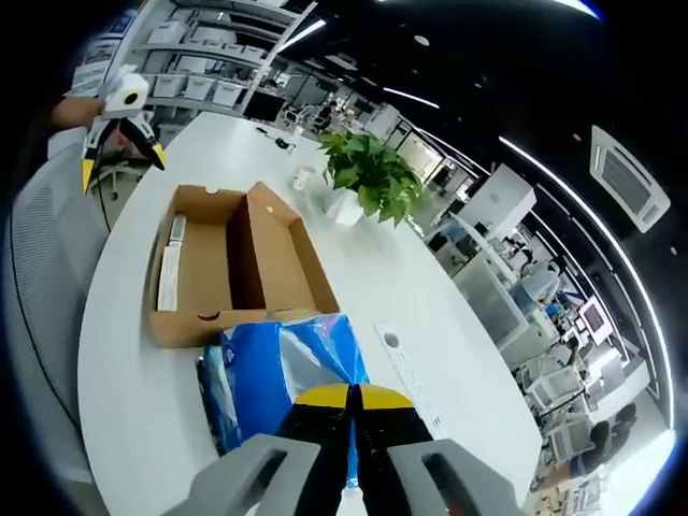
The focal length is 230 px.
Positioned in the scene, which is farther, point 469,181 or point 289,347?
point 469,181

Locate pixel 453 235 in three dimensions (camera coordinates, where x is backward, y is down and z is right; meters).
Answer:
(-4.113, -0.813, 1.936)

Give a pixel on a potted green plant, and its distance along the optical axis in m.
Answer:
[366, 178], 0.612 m

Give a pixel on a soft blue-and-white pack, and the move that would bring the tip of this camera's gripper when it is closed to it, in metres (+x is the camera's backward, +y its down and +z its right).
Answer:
(284, 366), offset (0.006, -0.003, -0.052)

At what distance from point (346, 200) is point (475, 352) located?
66.3 cm

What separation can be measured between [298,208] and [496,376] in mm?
887

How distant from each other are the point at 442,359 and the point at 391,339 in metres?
0.173

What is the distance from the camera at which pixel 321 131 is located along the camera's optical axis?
538.9 cm

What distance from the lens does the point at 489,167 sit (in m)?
4.814

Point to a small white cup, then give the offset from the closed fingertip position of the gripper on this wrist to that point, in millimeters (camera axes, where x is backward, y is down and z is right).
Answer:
(305, 178), offset (-613, -405, -183)

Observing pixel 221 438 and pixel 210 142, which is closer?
pixel 221 438

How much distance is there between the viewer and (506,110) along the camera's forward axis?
90.95 inches

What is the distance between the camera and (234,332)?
0.464 feet

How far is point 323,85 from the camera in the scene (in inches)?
188.40

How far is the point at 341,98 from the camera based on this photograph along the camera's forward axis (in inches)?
211.42

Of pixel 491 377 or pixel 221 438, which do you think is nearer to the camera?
pixel 221 438

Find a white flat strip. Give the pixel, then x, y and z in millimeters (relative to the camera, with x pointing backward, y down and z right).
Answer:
(169, 280), at (-226, 3, -243)

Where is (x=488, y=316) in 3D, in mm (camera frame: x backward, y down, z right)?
(-916, 182, 624)

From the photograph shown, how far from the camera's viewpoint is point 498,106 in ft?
7.899

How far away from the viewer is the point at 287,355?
127mm

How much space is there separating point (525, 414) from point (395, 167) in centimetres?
102.3

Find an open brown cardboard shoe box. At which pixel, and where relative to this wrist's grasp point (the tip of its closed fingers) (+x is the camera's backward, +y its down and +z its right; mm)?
(227, 270), offset (-244, -68, -244)
